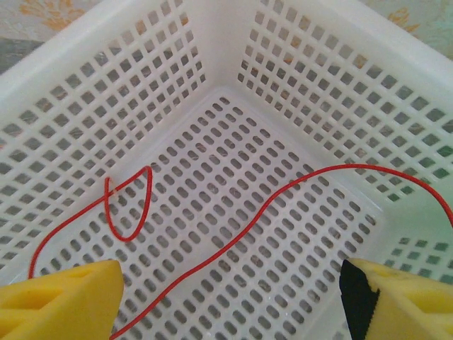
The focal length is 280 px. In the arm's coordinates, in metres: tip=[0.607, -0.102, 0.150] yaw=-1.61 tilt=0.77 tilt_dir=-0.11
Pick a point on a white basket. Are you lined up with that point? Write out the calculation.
White basket: pixel (236, 95)
Where the gripper would land, going straight down: (217, 267)
Error right in the image ≈ 0.017 m
Error up in the image ≈ 0.145 m
Image right, in the arm's axes = (cos(yaw), sin(yaw)) = (cos(-1.61), sin(-1.61)) = (-0.039, -0.999)
Image up, in the arm's axes = (-sin(yaw), cos(yaw)) = (0.999, -0.039)
Move = error right × image right + error up × image up = 0.017 × (-0.039, -0.999) + 0.145 × (0.999, -0.039) = (0.144, -0.023) m
Goal = tip + move = (0.607, -0.102) + (0.144, -0.023) = (0.751, -0.125) m
Length of the move = √(0.144² + (-0.023)²) = 0.146 m
Lined up (within 0.02 m)? 0.146 ≥ 0.02, so no
